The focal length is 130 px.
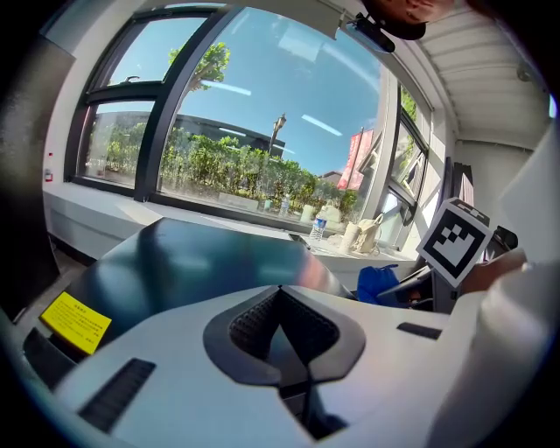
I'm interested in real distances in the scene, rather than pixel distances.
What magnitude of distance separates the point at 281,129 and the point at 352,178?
0.730 m

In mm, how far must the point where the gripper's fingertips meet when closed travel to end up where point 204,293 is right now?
123

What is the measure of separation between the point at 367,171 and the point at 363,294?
127.3 centimetres

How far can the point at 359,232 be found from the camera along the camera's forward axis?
0.727 m

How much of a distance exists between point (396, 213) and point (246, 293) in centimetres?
214.3

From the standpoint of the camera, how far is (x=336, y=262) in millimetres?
689

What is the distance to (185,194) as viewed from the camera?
728mm

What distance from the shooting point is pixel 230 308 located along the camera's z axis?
0.070 meters

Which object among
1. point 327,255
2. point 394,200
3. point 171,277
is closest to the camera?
point 171,277

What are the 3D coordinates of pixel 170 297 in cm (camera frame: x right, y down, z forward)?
(-13.2, 9.2, 12.1)

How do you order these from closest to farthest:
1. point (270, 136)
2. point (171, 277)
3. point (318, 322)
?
point (318, 322), point (171, 277), point (270, 136)

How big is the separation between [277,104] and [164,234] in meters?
0.965

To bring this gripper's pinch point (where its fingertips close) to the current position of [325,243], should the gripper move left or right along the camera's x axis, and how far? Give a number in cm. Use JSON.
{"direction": "right", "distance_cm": 29.5}

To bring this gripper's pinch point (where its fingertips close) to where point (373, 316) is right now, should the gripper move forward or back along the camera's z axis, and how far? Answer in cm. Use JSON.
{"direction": "back", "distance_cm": 5.4}

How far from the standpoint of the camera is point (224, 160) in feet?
2.429

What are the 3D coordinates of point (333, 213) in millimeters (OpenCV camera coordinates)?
(479, -82, 1112)

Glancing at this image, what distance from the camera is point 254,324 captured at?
7.4 cm

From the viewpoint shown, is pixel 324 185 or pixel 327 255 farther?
pixel 324 185

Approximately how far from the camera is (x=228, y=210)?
750 mm

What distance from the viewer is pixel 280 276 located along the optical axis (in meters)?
0.235

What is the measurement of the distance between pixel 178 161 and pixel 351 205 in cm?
139.4

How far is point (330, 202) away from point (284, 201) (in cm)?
40.8

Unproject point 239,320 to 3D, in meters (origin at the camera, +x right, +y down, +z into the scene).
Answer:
(-0.022, 0.054, 0.062)

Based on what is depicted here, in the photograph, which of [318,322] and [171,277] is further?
[171,277]

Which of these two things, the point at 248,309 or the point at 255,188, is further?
the point at 255,188

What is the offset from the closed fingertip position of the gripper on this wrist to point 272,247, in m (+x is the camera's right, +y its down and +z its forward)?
(-0.026, 0.014, 0.247)

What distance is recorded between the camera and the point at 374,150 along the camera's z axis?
103.8 cm
